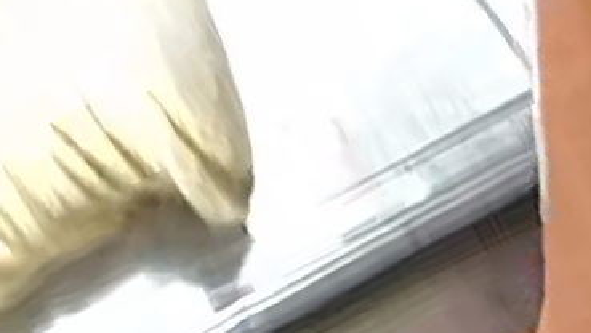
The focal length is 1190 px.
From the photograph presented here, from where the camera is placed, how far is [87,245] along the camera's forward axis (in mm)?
523

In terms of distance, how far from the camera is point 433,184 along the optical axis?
0.55 metres

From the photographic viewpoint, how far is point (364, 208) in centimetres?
55.4

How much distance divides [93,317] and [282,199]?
0.10 metres

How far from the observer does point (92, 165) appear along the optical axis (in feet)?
1.63

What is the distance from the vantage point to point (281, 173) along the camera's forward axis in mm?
561

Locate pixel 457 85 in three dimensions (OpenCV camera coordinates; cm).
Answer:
(7.8, -3.9, 58.9)

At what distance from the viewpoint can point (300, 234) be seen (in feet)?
1.80

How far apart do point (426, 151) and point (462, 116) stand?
0.086 ft

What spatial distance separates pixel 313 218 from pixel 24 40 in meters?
0.16

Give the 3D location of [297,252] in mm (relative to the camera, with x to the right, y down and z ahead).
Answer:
(0, 39, 543)

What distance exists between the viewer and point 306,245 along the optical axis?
545 millimetres

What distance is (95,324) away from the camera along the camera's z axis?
0.55 m

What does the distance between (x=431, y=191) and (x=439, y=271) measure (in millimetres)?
37

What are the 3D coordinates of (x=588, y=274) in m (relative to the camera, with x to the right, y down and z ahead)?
(0.087, 0.032, 0.369)

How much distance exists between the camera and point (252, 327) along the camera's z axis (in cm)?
49.5
